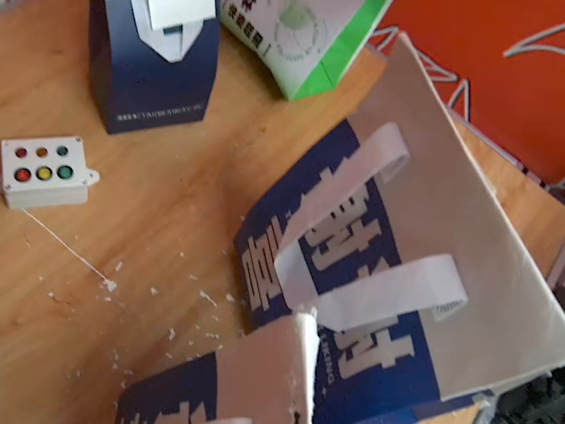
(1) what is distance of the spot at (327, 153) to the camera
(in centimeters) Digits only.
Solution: 37.7
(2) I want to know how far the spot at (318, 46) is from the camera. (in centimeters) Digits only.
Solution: 56.9
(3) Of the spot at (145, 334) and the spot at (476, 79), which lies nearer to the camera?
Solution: spot at (145, 334)
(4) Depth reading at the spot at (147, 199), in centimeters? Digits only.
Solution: 49.5
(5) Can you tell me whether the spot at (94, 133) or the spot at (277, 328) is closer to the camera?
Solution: spot at (277, 328)
